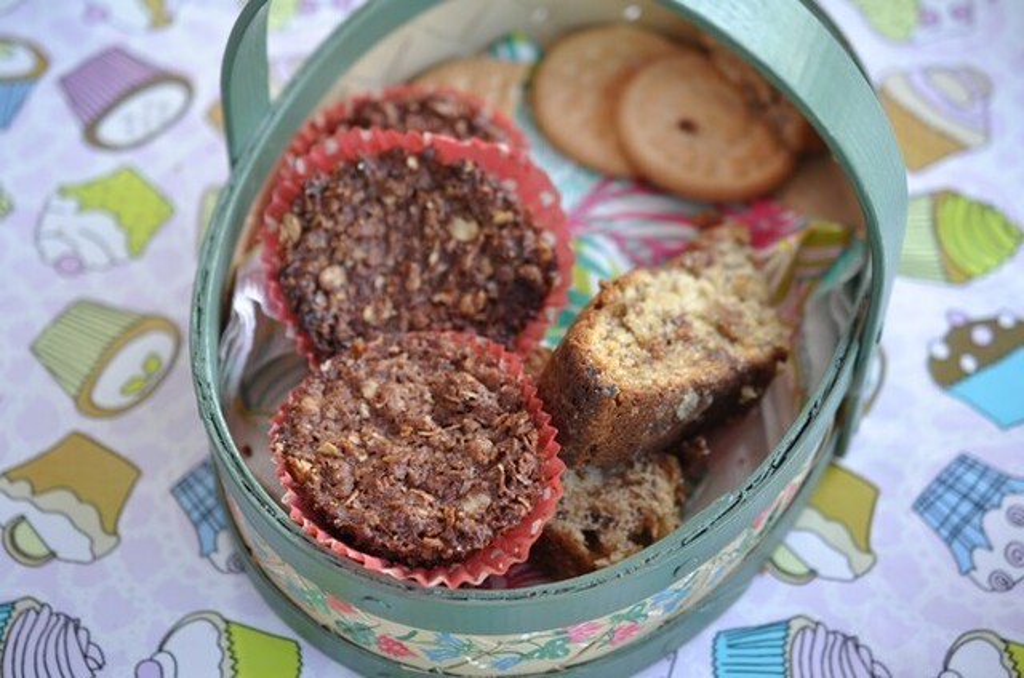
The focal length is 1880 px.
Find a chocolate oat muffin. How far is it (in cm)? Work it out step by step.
Location: (415, 240)
Edge pixels: (268, 240), (568, 247)
Size in pixels = sqrt((568 - 268)^2 + (247 - 240)^2) = 300 px
Real size: about 7.0 cm
Depth = focal length * real size / size in pixels = 1880 * 7.0 / 300 = 43.9 cm
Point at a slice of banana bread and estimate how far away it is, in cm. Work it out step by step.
Location: (666, 352)
Edge pixels: (560, 435), (762, 275)
Size in pixels = sqrt((762 - 560)^2 + (435 - 275)^2) = 258 px
Real size: about 5.7 cm
Depth = focal length * real size / size in pixels = 1880 * 5.7 / 258 = 41.5 cm
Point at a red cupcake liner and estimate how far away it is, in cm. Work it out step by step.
Location: (448, 154)
Edge pixels: (269, 199), (564, 218)
Size in pixels = sqrt((564 - 269)^2 + (218 - 199)^2) = 296 px
Real size: about 7.0 cm
Depth = focal length * real size / size in pixels = 1880 * 7.0 / 296 = 44.5 cm
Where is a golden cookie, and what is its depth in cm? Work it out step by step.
Location: (698, 133)
Edge pixels: (628, 83), (775, 186)
Size in pixels = sqrt((775 - 628)^2 + (186 - 83)^2) = 179 px
Real size: about 4.8 cm
Depth = focal length * real size / size in pixels = 1880 * 4.8 / 179 = 50.4 cm
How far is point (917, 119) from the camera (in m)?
0.52
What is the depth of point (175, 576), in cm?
43.4
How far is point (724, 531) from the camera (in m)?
0.39
